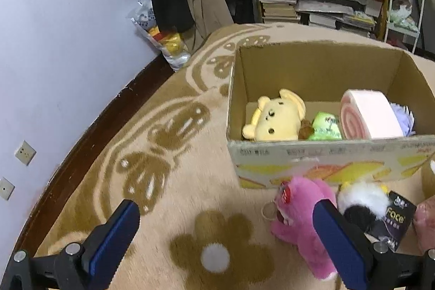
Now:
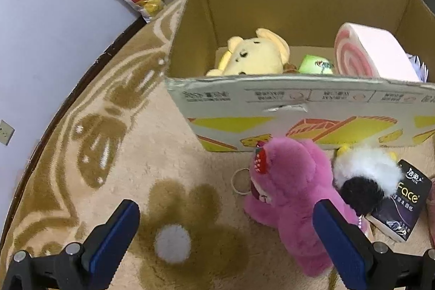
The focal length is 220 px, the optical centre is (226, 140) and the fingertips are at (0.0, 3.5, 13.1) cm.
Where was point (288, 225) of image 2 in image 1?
[305, 240]
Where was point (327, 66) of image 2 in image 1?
[334, 122]
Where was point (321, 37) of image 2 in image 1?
[330, 94]
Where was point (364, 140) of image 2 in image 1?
[360, 177]
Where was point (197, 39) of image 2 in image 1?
[238, 103]
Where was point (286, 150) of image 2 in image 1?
[304, 187]
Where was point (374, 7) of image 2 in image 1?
[373, 67]
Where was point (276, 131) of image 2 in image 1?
[296, 173]
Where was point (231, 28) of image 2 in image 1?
[260, 88]
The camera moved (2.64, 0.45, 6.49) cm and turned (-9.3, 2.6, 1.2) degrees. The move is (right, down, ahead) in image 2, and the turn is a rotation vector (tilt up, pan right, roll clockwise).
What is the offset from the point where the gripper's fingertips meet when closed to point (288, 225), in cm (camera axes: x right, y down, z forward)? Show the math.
Same point in image 1: (305, 240)
Lens distortion: too large to triangulate
Depth ≈ 14.0 cm
Right of the camera ≈ 4.3 cm
Down from the camera ≈ 5.9 cm
From the fingertips = (right, down, depth) − fingertips = (4.3, 5.9, 14.0) − (0.0, 3.5, 13.1) = (4.3, 2.4, 0.9) cm
Between the fingers? no
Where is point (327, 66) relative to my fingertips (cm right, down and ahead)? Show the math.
Same point in image 1: (334, 122)
Lens distortion: too large to triangulate
Depth ≈ 18.8 cm
Right of the camera ≈ 9.7 cm
Down from the camera ≈ -7.1 cm
From the fingertips = (right, down, depth) − fingertips = (9.7, -7.1, 18.8) − (0.0, 3.5, 13.1) = (9.7, -10.6, 5.7) cm
Between the fingers? no
